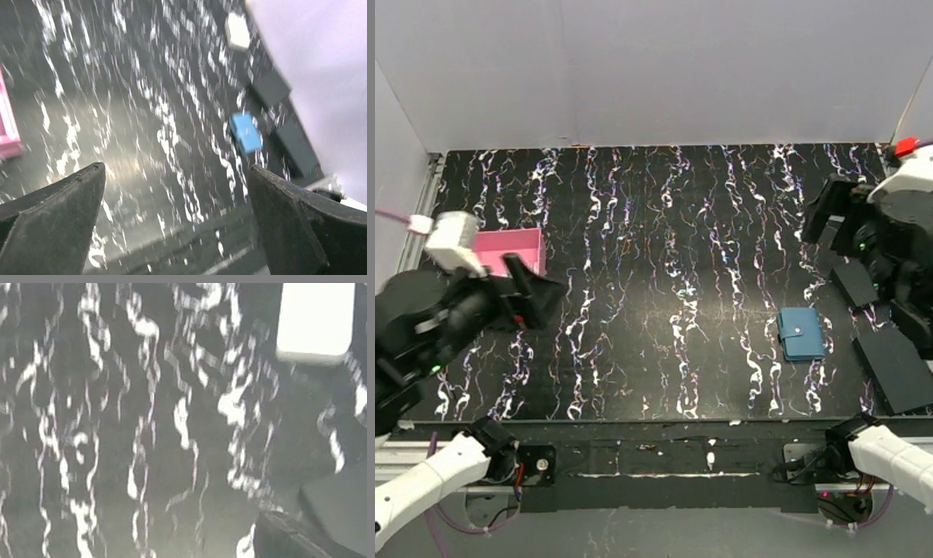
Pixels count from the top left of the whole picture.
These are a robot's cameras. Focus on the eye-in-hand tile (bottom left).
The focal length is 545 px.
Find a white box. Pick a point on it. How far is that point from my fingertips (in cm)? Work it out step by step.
Where the fingertips would meet: at (102, 522), depth ≈ 14.9 cm
White box: at (316, 312), depth ≈ 55.8 cm
Ahead = object depth − fingertip depth = 55.8 − 14.9 = 40.9 cm
Right of the fingertips ≈ 21.5 cm
Down from the fingertips ≈ -16.4 cm
Distance = √(ahead² + right² + down²) = √(40.9² + 21.5² + (-16.4)²) = 49.0 cm
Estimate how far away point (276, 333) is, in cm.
58.1
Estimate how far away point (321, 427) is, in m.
0.531
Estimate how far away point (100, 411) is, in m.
0.583
